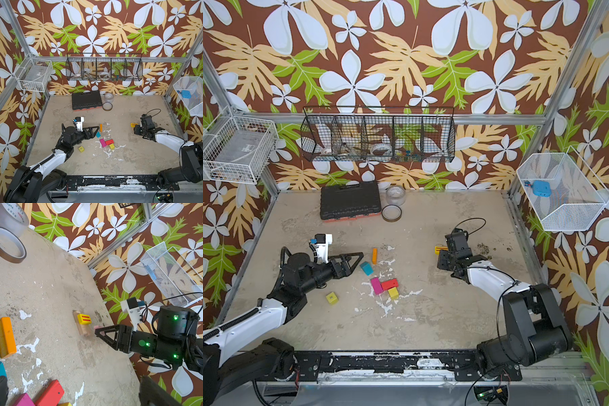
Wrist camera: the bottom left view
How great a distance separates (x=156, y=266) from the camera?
64.1 centimetres

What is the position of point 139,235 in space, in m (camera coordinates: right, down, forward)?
(0.198, -0.357, 0.820)

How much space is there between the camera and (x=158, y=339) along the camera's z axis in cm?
36.3

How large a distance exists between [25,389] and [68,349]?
0.487ft

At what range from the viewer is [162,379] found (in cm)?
71.8

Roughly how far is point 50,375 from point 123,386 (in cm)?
35.7

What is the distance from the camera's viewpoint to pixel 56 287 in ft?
1.391

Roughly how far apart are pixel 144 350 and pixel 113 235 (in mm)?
626

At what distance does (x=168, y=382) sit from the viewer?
707 millimetres

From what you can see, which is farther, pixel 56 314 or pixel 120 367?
pixel 120 367

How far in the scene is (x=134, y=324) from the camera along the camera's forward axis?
0.403 metres

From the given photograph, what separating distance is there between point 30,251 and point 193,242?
28.03 inches

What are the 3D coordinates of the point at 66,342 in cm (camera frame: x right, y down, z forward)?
(-9.7, 9.5, 34.7)

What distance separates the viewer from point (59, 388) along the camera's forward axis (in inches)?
9.63

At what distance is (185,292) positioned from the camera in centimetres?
70.7

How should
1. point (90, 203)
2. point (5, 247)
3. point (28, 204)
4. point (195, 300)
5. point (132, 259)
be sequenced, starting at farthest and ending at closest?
1. point (132, 259)
2. point (195, 300)
3. point (90, 203)
4. point (28, 204)
5. point (5, 247)

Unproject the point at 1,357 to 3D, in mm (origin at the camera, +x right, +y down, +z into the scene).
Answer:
(-162, 81, 185)

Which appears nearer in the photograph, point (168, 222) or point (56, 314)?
point (56, 314)

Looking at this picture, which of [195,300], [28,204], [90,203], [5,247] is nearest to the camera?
[5,247]

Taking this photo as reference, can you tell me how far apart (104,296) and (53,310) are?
537mm

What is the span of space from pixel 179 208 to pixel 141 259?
326 mm

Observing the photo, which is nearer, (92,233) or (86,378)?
(86,378)

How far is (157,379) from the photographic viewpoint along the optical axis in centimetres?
72.6
